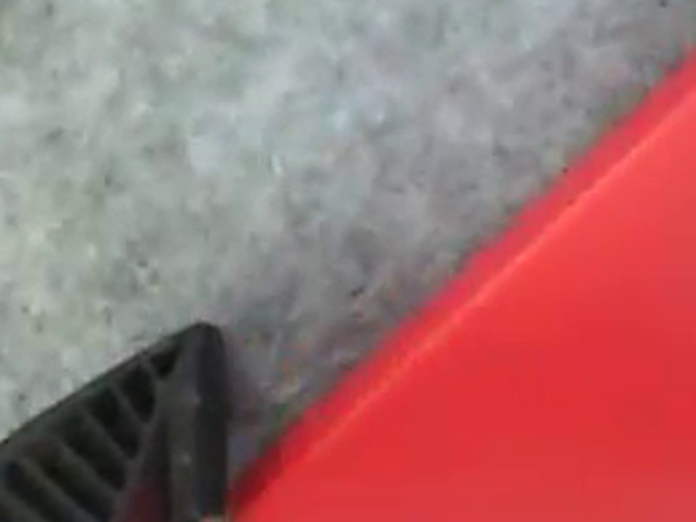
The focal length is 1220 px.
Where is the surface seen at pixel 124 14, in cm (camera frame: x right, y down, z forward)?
(-2.2, -2.4, 11.9)

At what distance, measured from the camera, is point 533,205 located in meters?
0.126

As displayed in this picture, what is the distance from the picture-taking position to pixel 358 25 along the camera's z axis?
12.2 cm

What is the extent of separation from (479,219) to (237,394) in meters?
0.032

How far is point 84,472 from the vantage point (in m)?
0.106

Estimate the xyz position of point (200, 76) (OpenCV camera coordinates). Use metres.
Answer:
(-0.015, -0.019, 0.122)

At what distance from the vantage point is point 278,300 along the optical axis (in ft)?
0.425

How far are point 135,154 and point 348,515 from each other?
4.2 centimetres

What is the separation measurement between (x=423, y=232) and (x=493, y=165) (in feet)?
0.033

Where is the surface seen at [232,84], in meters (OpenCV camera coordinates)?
(-0.012, -0.018, 0.123)

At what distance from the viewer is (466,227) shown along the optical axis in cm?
13.0

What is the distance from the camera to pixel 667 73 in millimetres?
126

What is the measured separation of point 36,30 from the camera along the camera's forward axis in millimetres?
118

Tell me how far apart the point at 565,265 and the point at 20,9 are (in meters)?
0.058

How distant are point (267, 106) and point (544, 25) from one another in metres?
0.029

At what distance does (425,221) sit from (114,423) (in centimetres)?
3.9

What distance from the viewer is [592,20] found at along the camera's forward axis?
125mm

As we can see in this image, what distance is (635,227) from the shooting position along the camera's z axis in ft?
0.382
